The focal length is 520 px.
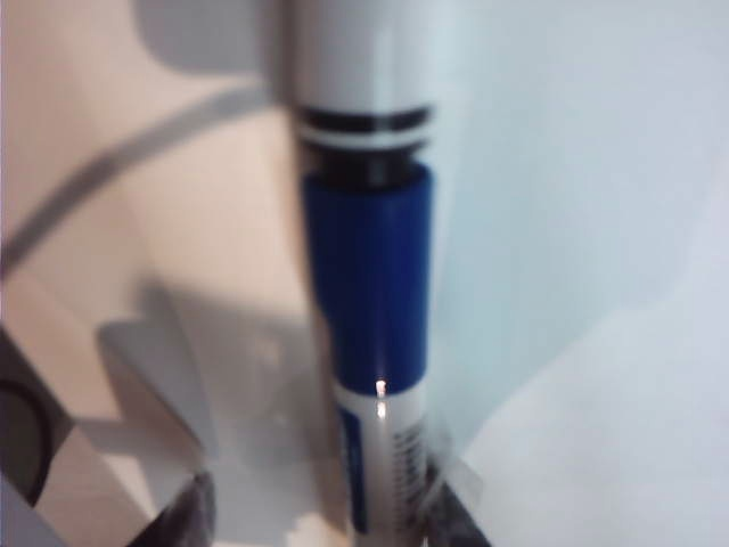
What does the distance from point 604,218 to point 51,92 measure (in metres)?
0.083

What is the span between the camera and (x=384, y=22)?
0.062 metres

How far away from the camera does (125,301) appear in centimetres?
9.4

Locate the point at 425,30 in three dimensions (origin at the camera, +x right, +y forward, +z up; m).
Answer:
(0.007, 0.064, 0.030)

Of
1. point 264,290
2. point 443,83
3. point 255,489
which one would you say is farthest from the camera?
point 255,489

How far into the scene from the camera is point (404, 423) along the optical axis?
0.089 metres

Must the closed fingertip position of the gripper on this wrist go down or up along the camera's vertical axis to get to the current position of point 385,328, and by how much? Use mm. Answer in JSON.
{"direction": "up", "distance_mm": 28}

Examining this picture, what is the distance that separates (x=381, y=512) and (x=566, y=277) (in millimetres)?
56

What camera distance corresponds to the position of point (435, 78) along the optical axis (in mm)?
68

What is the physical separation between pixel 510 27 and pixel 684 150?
0.096 ft

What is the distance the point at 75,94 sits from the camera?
0.247ft

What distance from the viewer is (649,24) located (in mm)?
63

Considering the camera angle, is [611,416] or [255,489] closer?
[611,416]

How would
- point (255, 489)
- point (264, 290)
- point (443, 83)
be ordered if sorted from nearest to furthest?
point (443, 83), point (264, 290), point (255, 489)

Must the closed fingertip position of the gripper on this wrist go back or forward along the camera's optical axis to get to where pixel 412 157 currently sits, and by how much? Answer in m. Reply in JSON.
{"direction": "back", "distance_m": 0.023}

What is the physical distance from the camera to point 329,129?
6.9 cm

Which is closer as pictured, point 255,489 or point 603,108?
point 603,108

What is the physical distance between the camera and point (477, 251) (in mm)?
82

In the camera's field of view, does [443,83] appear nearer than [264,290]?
Yes

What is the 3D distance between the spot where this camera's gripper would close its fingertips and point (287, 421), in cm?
1.4

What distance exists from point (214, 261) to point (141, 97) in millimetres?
27

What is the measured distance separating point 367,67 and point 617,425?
79 millimetres

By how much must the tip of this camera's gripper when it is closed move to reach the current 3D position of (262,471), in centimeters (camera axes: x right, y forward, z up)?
(-1.5, 1.9, -0.7)

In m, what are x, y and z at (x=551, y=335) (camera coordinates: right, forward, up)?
(0.031, 0.089, -0.011)

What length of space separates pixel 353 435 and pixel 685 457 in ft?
0.213

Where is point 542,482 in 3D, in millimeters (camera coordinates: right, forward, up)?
(36, 109, -44)

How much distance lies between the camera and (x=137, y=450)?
11.6 cm
